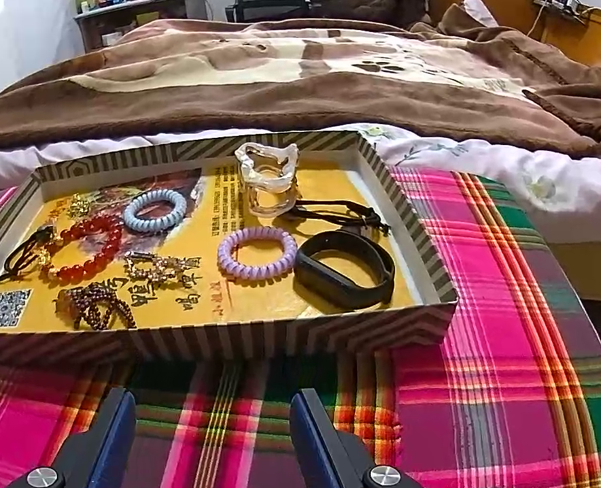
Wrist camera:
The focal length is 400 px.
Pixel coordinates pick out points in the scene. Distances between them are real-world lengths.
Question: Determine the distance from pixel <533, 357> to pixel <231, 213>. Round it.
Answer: 24cm

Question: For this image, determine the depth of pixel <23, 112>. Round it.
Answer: 65cm

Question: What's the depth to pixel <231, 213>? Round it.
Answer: 32cm

